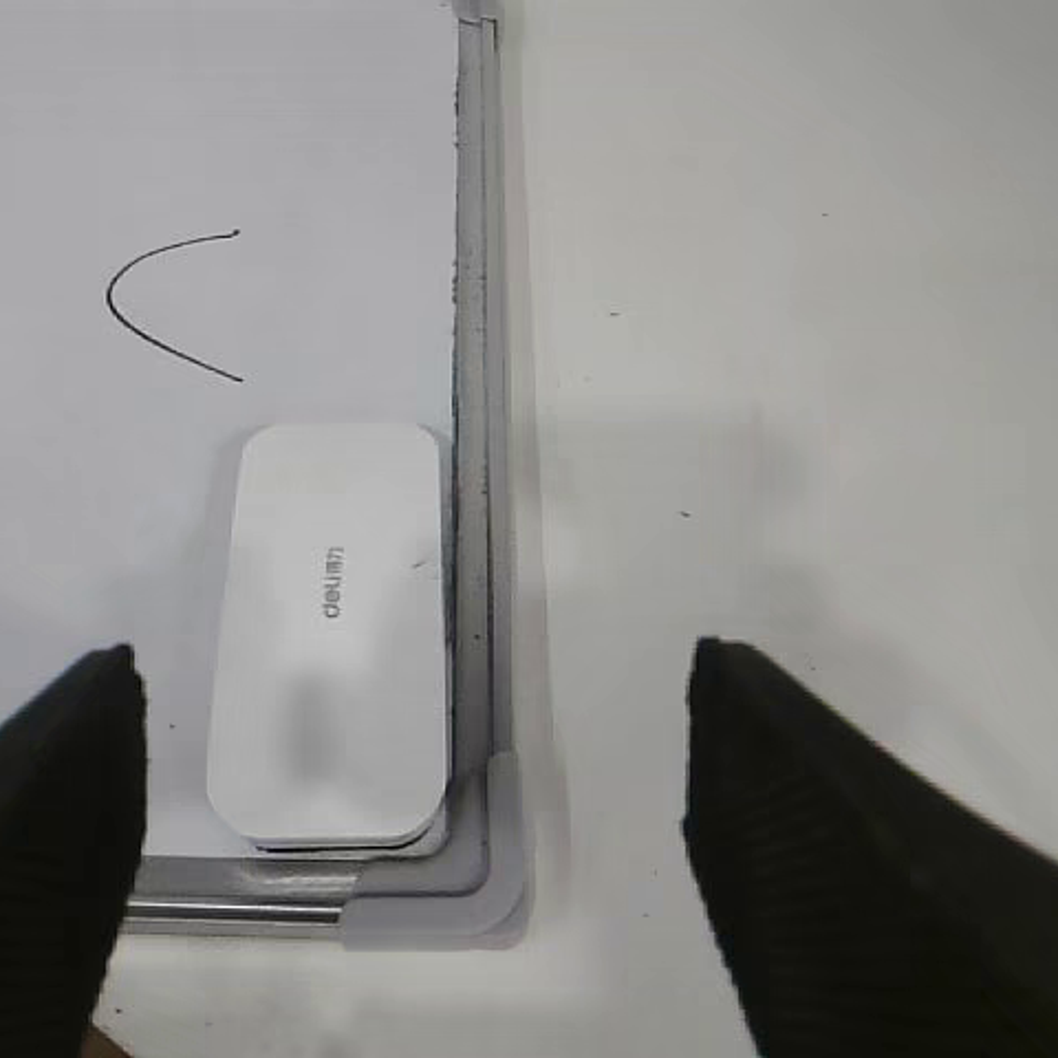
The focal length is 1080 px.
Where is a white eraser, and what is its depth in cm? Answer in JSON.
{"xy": [329, 640], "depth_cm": 27.9}
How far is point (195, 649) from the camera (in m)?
0.32
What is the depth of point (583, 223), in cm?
42.7
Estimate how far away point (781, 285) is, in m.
0.41
